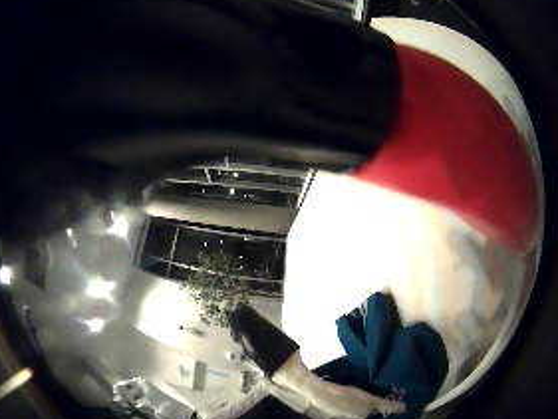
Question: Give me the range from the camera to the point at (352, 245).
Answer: 0.38 m.

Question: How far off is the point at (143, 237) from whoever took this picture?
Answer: 3.17 m.

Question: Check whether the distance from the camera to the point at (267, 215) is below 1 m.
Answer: No.

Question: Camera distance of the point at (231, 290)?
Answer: 2.23 m.

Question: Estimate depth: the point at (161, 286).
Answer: 2.87 m.

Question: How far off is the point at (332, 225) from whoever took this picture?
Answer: 0.54 m.

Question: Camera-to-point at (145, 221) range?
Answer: 3.33 m.

